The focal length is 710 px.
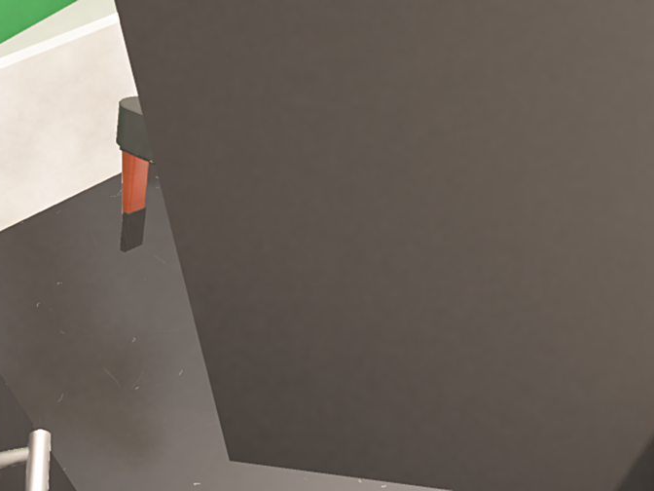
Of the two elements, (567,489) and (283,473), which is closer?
(567,489)

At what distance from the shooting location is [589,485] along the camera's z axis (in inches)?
17.69

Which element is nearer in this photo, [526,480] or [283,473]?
[526,480]

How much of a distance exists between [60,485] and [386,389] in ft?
0.830

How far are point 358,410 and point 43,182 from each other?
0.647 meters

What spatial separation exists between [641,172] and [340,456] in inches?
11.11

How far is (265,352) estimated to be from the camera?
0.386m

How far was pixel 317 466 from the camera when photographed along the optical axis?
0.482 metres

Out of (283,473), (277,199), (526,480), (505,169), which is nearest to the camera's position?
(505,169)

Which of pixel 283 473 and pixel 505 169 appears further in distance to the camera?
pixel 283 473

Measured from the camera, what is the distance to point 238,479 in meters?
0.607

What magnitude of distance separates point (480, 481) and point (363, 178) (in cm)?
27.0

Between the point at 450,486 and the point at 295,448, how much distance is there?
107mm

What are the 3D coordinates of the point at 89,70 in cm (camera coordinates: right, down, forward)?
(-29.3, -21.5, 85.3)

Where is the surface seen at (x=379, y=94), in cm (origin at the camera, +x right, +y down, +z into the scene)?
(1.8, -5.4, 25.3)

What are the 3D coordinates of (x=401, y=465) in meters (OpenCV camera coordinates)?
(0.048, 0.143, 0.464)

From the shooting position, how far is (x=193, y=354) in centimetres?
69.4

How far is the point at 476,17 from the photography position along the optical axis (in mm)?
227

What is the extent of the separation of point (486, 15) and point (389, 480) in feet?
1.139

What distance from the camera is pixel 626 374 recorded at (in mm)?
358

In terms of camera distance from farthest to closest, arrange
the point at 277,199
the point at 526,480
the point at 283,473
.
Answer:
the point at 283,473 → the point at 526,480 → the point at 277,199

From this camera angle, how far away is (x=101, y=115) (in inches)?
35.53

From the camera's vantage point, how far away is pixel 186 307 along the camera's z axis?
28.86 inches
